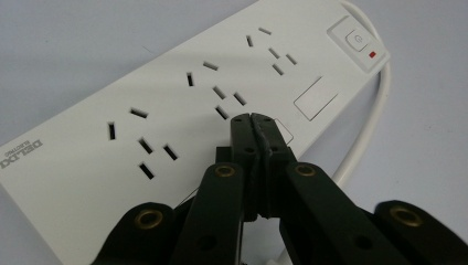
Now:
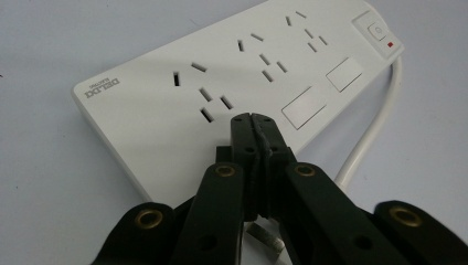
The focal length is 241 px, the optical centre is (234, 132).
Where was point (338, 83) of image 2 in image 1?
[308, 111]
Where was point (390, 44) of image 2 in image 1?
[372, 54]
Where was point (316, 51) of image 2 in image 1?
[282, 73]
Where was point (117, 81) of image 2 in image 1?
[39, 143]
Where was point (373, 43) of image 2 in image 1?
[352, 55]
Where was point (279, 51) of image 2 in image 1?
[238, 80]
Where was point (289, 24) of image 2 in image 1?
[250, 45]
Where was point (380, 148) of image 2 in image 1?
[365, 172]
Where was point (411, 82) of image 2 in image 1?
[402, 88]
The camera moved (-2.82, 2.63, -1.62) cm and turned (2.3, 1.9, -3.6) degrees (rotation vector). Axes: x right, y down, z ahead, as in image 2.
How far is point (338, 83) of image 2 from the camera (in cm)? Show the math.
Match in image 1: (308, 111)
Lens distortion: small
Without the rotation = (308, 111) rotated by (-2.3, -1.9, 3.6) degrees = (300, 125)
Shift in y = 125 - 83 = 42 px
Pixels from centre = 125 - 132 = -7 px
Depth = (focal length * move down - pixels from centre * move ahead) / shift = (241 * 2.63 - (-7) * (-1.62)) / 42 = (633.83 - 11.34) / 42 = 622.49 / 42 = 14.8 cm
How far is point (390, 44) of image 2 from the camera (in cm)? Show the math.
Match in image 1: (372, 54)
Lens distortion: small
Without the rotation = (372, 54) rotated by (-2.3, -1.9, 3.6) degrees = (364, 74)
Shift in y = 74 - 44 = 30 px
Pixels from centre = 74 - 132 = -58 px
Depth = (focal length * move down - pixels from centre * move ahead) / shift = (241 * 2.63 - (-58) * (-1.62)) / 30 = (633.83 - 93.96) / 30 = 539.87 / 30 = 18.0 cm
